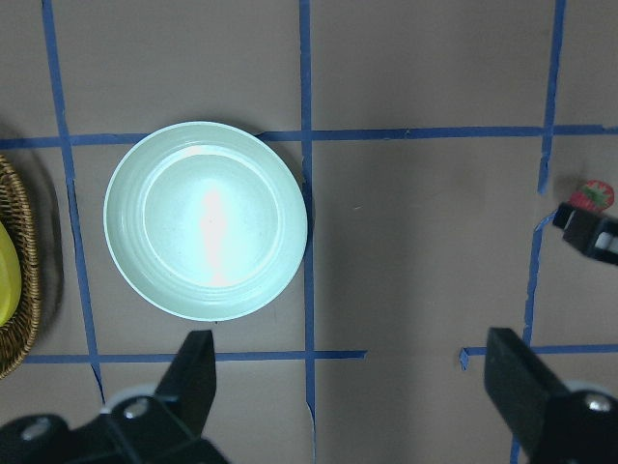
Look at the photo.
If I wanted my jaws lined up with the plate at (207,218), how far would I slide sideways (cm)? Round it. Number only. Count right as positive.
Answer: -13
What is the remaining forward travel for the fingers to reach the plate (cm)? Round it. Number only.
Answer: 30
